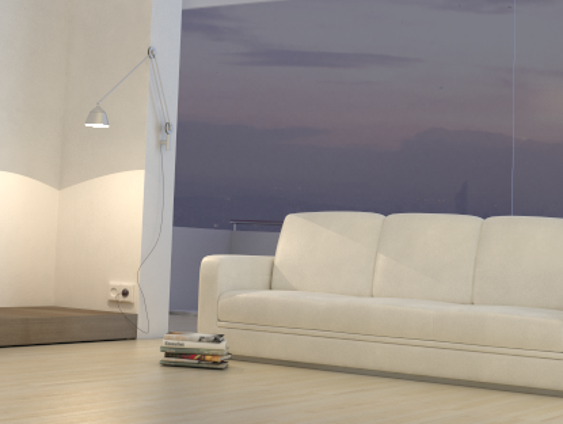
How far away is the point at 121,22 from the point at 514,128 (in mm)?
3187

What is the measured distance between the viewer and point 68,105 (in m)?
8.10

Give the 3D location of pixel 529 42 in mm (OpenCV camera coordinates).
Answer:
(1848, -1277, 9287)

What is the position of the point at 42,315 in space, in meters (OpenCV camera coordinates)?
(-1.40, 0.61, 7.01)

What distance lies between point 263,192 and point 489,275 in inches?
310

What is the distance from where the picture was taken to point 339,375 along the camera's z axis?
20.5 feet

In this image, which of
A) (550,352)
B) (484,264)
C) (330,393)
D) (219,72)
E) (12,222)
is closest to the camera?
(330,393)

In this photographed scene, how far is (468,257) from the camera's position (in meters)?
6.75

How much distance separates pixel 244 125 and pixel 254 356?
311 inches

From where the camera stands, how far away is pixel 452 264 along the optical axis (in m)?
6.76

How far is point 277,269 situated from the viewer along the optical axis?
286 inches

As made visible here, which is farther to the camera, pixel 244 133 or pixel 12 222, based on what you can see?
pixel 244 133

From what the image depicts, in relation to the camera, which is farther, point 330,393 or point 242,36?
point 242,36

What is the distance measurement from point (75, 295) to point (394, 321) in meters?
2.59

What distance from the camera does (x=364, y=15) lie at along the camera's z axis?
48.1ft

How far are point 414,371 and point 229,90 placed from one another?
851 cm

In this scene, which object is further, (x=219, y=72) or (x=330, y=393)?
(x=219, y=72)

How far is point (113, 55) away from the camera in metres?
7.93

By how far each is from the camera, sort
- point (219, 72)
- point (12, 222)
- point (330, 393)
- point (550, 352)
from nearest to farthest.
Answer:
point (330, 393) < point (550, 352) < point (12, 222) < point (219, 72)

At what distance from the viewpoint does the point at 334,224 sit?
23.6 feet

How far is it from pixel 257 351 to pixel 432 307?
1.01 m

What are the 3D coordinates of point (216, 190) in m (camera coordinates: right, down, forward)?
(-0.77, -0.25, 14.28)

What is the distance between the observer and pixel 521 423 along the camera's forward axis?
4.87m
